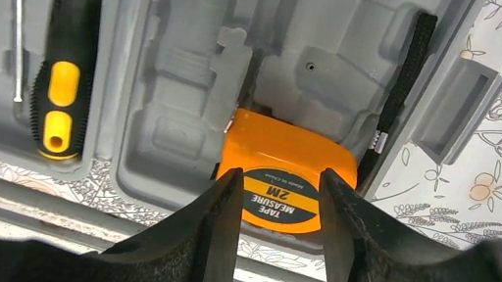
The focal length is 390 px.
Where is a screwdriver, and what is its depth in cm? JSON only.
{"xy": [61, 91], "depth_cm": 16.0}
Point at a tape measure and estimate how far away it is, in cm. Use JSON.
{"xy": [283, 157], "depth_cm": 16.5}
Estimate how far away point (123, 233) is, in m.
0.230
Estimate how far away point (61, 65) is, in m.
0.157
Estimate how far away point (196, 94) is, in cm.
17.8
